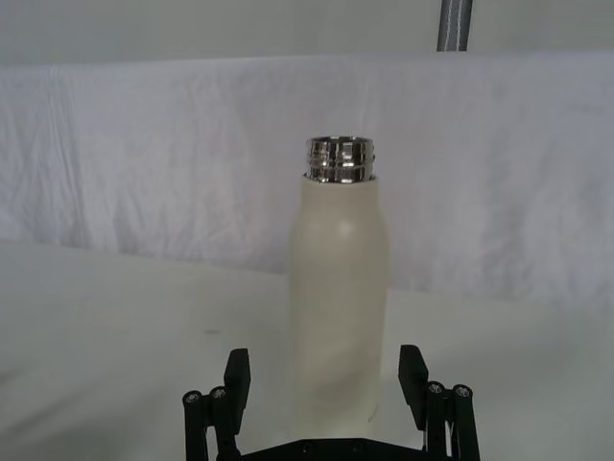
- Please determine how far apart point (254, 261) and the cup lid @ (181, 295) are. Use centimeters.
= No cup lid in this image
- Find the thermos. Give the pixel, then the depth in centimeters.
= (338, 288), 21.6 cm
